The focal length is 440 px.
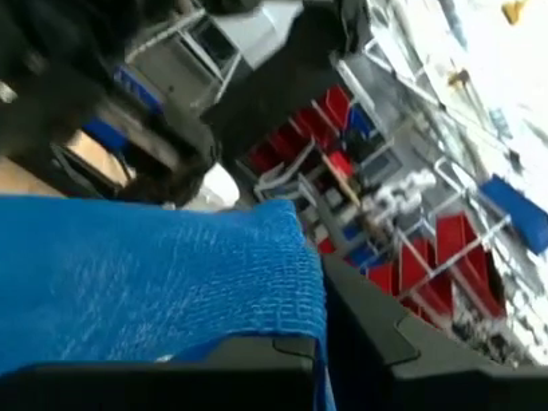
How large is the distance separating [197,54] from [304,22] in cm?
363.3

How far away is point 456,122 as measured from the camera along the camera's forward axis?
444.6 centimetres

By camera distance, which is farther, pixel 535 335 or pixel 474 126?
pixel 474 126

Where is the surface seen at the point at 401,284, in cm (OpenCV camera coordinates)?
(90.3, 55.9, 308.3)

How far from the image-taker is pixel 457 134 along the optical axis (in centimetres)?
444.5

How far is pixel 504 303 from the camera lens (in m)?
3.288

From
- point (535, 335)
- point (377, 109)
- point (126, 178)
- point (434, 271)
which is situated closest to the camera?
point (126, 178)

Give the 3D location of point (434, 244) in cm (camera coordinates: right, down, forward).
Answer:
(115.2, 27.7, 310.4)

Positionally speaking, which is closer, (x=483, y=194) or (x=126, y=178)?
(x=126, y=178)

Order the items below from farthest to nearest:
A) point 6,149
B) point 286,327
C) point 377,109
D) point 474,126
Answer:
point 377,109, point 474,126, point 6,149, point 286,327

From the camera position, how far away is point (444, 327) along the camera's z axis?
337.9 cm

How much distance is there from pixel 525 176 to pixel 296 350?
4601 millimetres

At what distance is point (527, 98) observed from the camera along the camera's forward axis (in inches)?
157.44

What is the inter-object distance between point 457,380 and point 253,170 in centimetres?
424.0

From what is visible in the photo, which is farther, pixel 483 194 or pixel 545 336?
pixel 545 336

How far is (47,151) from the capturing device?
51.0 cm

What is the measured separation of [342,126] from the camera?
4.481 m

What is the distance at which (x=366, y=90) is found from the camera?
4.760 m

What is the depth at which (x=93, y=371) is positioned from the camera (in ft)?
0.114

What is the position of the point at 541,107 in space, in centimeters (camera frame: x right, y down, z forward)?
(244.9, -89.5, 390.0)

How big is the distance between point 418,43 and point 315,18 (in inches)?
176.04

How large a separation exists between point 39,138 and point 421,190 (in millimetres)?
3495
